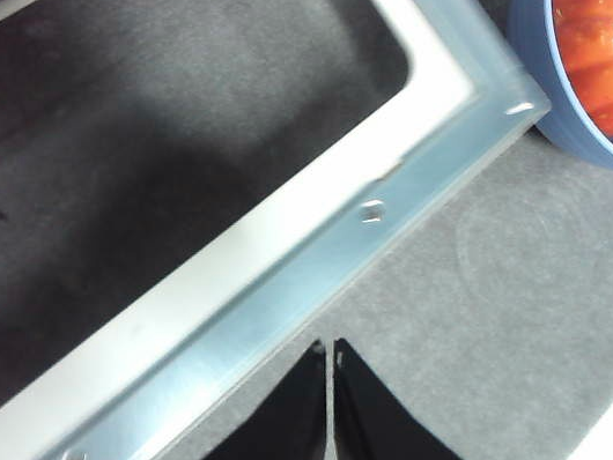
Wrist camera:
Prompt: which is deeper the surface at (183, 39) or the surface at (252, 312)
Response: surface at (183, 39)

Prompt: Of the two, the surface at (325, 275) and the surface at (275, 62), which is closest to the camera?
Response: surface at (325, 275)

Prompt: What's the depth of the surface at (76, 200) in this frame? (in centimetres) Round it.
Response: 20

